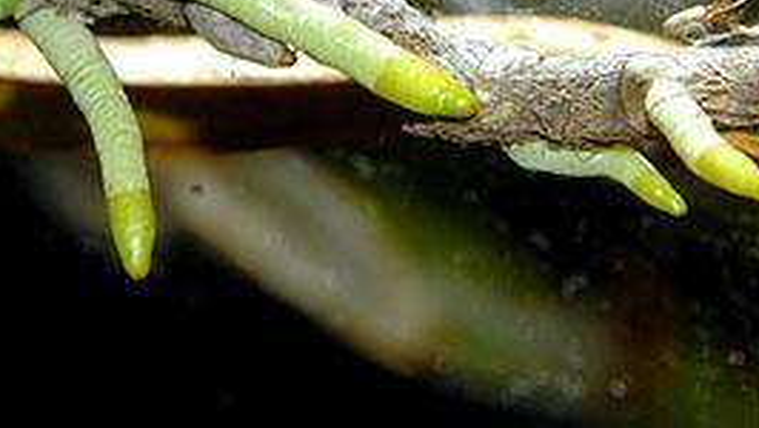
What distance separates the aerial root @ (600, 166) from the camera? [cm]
I'd estimate 22.2 cm.
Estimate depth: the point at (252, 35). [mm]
Maybe 221 mm.
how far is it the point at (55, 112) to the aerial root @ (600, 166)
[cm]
Close to 12.8 cm.
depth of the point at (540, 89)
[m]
Its depth is about 0.218 m.
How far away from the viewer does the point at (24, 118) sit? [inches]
The point at (24, 118) sits about 13.4 in away.
